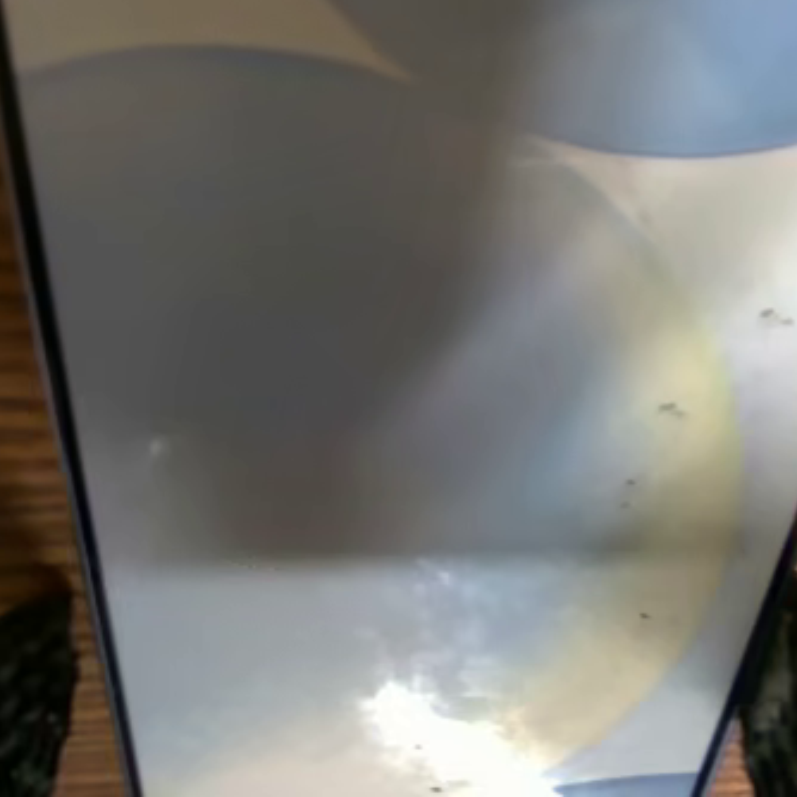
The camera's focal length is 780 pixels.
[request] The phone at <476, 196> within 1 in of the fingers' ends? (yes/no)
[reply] no
